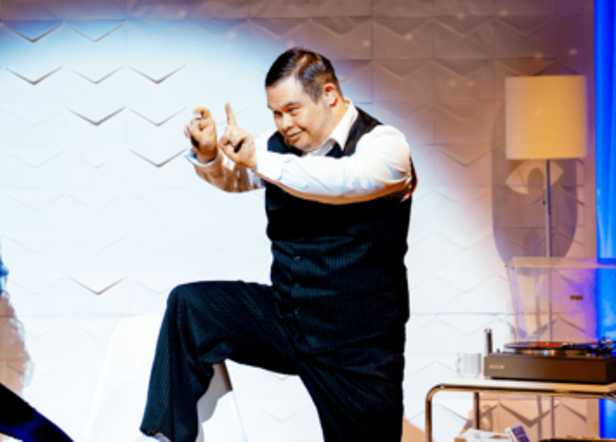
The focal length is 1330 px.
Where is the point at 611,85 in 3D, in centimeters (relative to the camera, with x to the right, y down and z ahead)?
(135, -61, 617)

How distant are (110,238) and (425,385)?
4.60 ft

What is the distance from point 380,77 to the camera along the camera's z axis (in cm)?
547

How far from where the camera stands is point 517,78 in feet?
17.2

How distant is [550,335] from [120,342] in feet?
6.82

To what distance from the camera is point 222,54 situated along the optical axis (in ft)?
17.7

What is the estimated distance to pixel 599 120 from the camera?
6.11 m

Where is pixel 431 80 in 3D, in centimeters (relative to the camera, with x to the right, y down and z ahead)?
(50, -57, 549)

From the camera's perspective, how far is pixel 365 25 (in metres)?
5.46

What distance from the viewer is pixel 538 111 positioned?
17.1 feet

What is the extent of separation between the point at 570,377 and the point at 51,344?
201cm

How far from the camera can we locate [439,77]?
18.0 feet

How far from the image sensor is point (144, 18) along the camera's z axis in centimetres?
538

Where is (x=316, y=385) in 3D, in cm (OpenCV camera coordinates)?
(2, 44, 359)

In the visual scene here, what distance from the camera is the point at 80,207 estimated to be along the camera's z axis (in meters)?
5.37

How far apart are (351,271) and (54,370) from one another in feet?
7.16

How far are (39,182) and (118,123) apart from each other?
41 cm

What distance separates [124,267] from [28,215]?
1.45 feet
